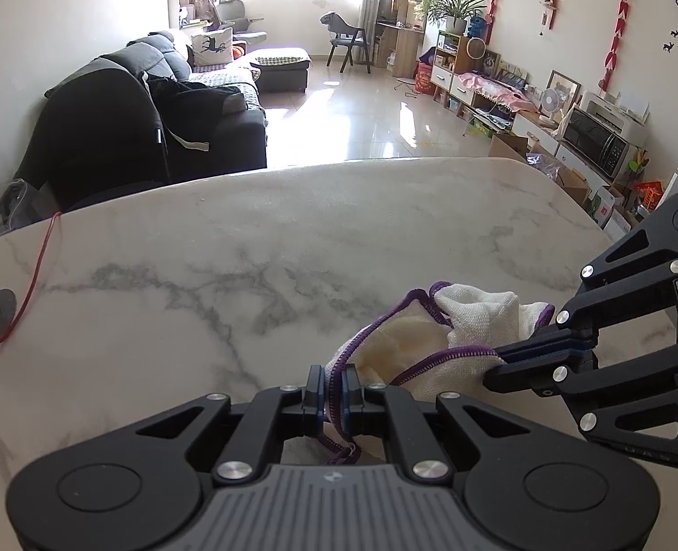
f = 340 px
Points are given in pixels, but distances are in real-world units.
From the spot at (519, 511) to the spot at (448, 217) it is 33 cm.
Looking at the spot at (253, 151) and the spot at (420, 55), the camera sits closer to the spot at (253, 151).
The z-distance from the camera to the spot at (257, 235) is 30 cm.
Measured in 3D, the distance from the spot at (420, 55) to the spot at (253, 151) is 350 cm.
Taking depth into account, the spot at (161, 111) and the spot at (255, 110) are 34 cm apart.
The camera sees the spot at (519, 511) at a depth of 4 cm.
